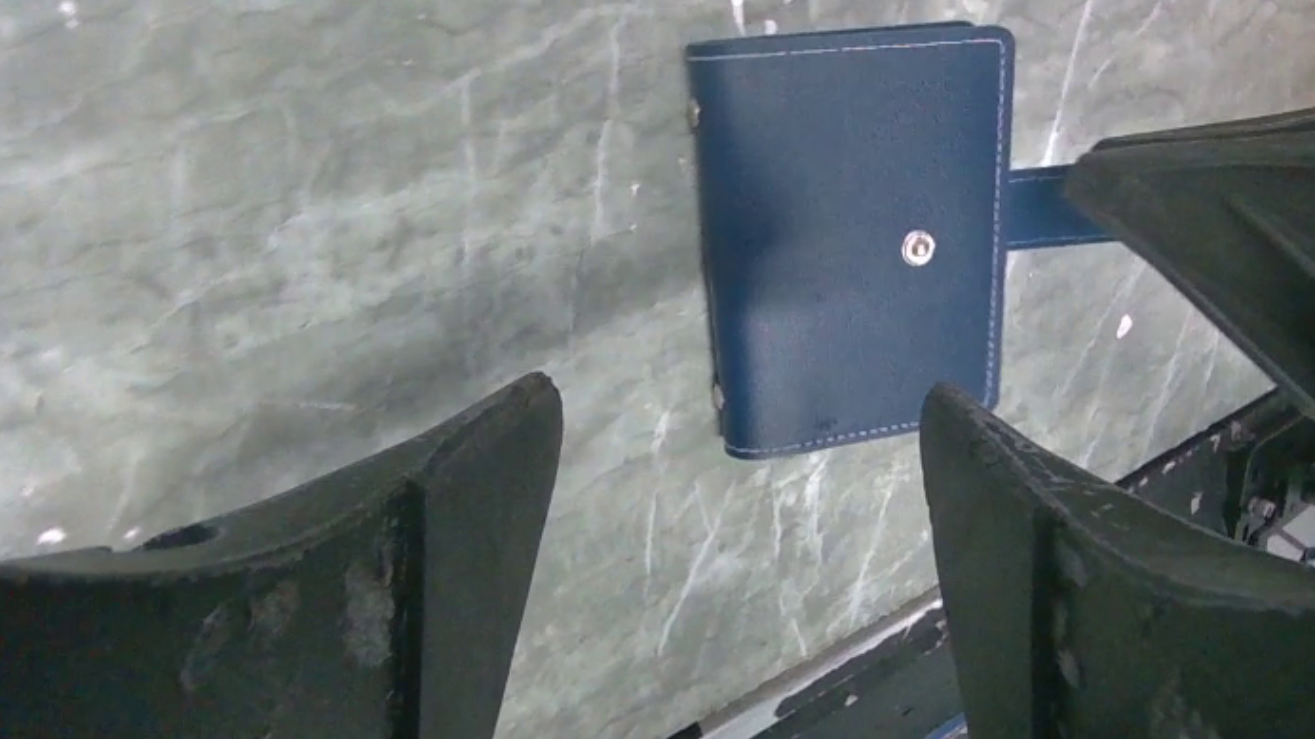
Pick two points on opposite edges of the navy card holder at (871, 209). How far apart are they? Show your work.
Real size: about 9.7 cm
Edge pixels: (704, 252), (1084, 218)
Apparent size = sqrt((1084 - 704)^2 + (252 - 218)^2) = 382 px
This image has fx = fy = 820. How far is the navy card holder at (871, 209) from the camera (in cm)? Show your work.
Distance from the camera = focal length * real size / apparent size = 820 * 9.7 / 382 = 20.8 cm
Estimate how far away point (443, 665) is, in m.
0.097
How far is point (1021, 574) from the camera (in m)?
0.088
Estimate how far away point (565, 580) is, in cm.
20.5
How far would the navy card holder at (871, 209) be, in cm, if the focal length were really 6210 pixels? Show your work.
Distance from the camera = focal length * real size / apparent size = 6210 * 9.7 / 382 = 157.7 cm
